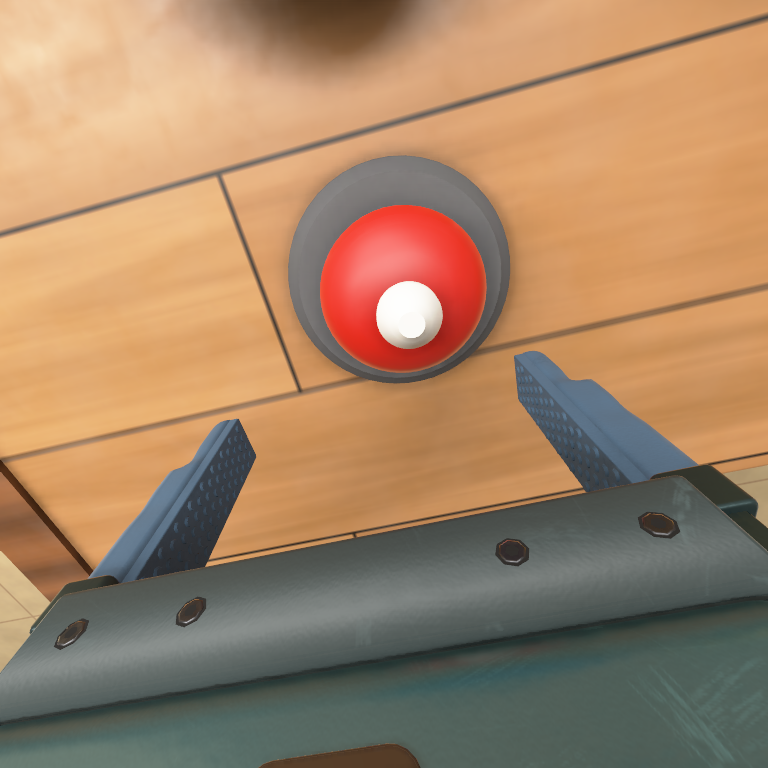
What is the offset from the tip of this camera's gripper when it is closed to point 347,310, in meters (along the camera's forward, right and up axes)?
(0.019, -0.014, 0.043)

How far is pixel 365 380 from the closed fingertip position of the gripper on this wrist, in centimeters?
9.5

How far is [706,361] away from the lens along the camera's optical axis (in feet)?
0.80

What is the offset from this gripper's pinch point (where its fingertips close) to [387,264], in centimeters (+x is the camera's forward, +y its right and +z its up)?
(0.7, 0.4, 6.0)

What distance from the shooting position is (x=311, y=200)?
20.0 cm

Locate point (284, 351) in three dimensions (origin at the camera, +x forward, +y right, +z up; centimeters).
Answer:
(23.6, -6.2, 2.0)

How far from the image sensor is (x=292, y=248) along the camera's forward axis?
0.20 m

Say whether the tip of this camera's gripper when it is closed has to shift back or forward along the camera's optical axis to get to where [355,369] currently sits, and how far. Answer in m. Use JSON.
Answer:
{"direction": "forward", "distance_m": 0.076}

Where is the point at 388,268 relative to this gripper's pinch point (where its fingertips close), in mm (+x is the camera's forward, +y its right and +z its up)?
(8, 4, 59)

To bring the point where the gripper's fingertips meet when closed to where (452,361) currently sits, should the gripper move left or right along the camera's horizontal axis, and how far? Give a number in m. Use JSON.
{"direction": "right", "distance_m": 0.043}

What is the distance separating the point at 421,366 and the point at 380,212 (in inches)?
2.90

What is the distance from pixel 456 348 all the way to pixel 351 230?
2.94 inches

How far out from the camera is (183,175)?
194 millimetres

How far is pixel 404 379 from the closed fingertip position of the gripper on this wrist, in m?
0.08

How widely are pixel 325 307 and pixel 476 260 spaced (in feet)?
0.24

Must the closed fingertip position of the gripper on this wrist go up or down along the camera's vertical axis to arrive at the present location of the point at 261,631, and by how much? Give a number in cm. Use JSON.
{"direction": "down", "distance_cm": 2.5}

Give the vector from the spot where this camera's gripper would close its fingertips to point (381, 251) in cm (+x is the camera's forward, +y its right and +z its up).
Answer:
(0.7, 0.1, 6.6)

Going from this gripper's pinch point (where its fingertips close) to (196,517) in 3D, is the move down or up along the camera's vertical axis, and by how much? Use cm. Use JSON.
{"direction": "down", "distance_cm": 3.0}

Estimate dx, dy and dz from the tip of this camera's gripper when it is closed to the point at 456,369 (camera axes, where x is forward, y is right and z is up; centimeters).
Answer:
(9.1, 4.9, 1.9)

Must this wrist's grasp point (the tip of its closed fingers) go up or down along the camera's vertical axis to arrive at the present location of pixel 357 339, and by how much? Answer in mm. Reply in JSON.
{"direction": "up", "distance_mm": 31}
